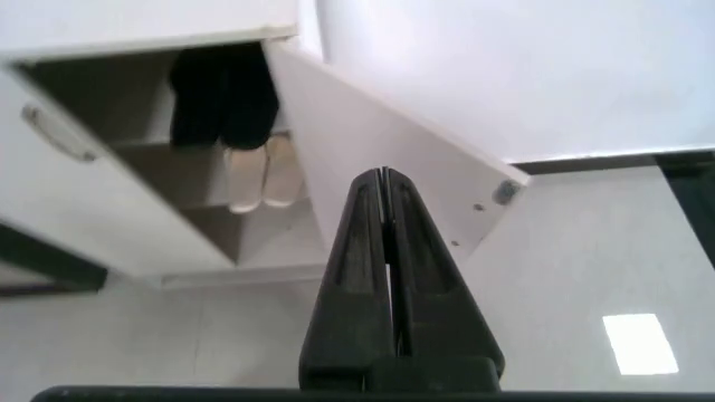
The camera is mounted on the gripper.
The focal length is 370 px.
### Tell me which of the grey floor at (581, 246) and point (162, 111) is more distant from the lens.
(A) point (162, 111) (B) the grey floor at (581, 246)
B

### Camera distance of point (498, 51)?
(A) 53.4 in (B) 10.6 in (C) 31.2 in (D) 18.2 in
C

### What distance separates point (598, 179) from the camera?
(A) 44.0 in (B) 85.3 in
A

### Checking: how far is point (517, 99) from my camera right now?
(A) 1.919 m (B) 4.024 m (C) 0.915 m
C

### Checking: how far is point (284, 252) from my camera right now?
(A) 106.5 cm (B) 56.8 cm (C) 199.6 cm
A

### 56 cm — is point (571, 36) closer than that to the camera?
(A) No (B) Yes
A

